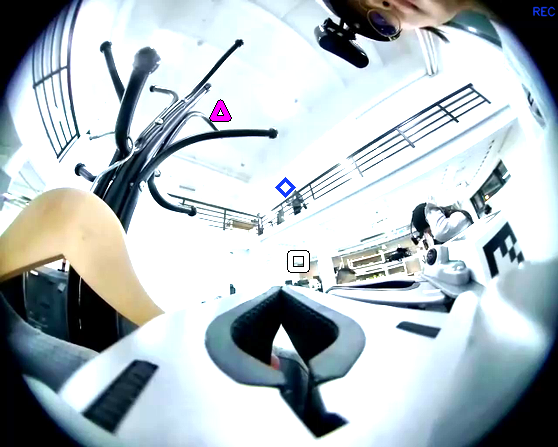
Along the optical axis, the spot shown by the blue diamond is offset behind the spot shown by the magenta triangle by 2.58 metres.
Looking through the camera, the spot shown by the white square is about 5.96 metres away.
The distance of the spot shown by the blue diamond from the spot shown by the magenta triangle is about 3.61 metres.
